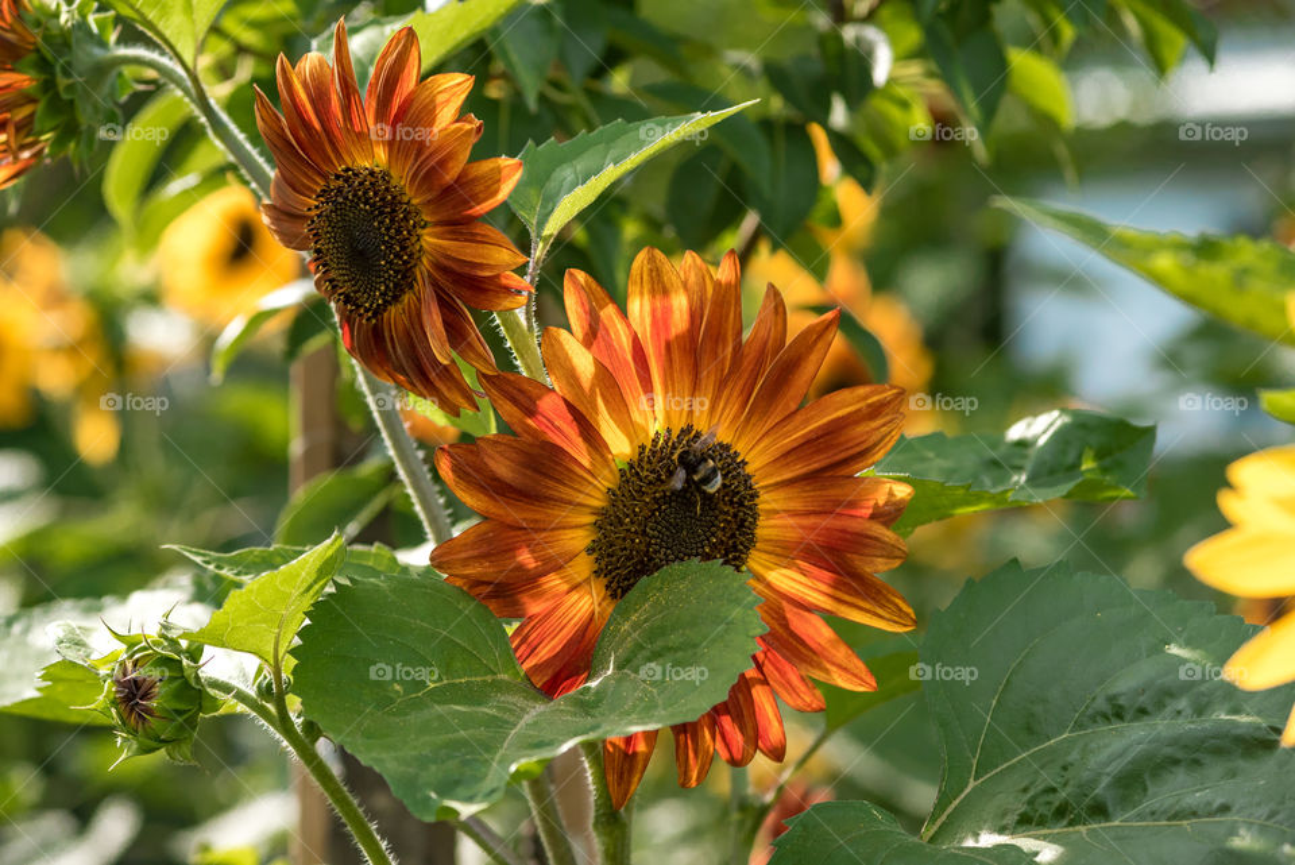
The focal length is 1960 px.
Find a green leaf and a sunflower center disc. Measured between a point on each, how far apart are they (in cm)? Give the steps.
Green leaf: at (483, 687), depth ≈ 45.2 cm
Sunflower center disc: at (673, 512), depth ≈ 48.2 cm
Offset across the image ≈ 5.9 cm
Depth offset = 48.2 - 45.2 = 3.0 cm
Total distance = √(offset across the image² + depth offset²) = √(5.9² + 3.0²) = 6.6 cm
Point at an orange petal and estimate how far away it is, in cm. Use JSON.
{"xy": [665, 333], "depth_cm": 47.3}
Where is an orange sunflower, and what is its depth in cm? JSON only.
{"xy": [654, 516], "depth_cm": 48.4}
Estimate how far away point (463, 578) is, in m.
0.463
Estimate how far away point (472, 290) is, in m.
0.465
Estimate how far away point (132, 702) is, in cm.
44.8
